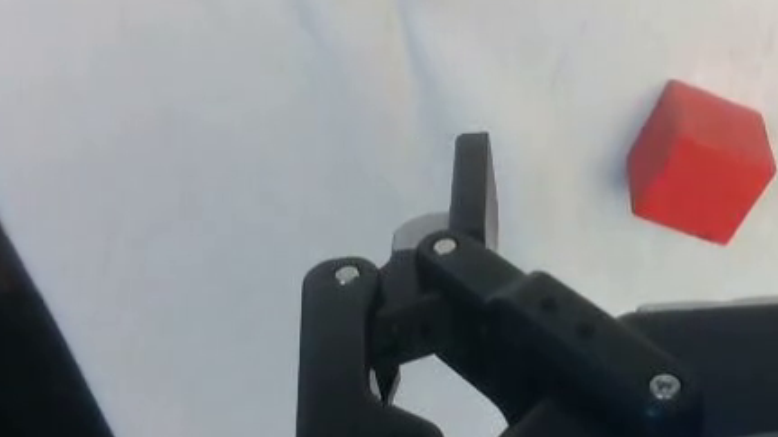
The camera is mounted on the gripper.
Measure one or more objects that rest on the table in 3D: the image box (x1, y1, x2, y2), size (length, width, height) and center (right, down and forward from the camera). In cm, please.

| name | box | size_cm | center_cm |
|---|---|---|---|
| red cube | [628, 81, 776, 244] | [5.3, 4.9, 4.9] | [14.4, -2.9, 50.5] |

